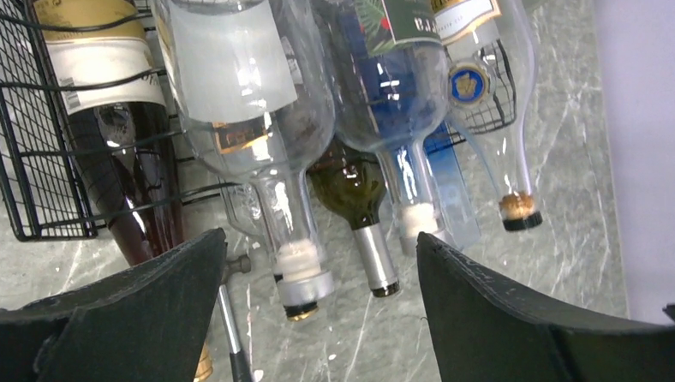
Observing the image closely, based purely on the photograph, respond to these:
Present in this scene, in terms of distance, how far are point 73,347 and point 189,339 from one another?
0.176ft

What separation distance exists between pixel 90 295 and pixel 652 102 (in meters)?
0.79

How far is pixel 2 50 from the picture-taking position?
0.974 feet

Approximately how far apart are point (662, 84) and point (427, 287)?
2.306 feet

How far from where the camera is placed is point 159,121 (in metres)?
0.28

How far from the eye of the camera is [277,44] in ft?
0.68

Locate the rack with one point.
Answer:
(25,158)

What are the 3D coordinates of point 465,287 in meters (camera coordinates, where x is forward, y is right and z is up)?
(0.095, 0.033, -0.025)

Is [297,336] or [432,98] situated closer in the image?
[432,98]

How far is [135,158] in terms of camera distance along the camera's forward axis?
10.51 inches

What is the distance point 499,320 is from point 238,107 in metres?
0.17

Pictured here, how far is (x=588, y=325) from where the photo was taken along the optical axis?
0.06m

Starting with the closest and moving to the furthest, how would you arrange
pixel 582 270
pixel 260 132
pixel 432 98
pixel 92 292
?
pixel 92 292 → pixel 260 132 → pixel 432 98 → pixel 582 270

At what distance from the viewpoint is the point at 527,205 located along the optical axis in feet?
0.93

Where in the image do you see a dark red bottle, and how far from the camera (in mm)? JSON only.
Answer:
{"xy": [136, 158], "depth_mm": 268}

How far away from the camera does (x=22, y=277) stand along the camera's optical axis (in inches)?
11.42

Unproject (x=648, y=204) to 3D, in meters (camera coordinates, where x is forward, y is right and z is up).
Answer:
(0.606, 0.514, -0.022)

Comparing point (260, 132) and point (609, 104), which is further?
point (609, 104)

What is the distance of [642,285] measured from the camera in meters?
0.61

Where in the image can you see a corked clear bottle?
(517, 211)
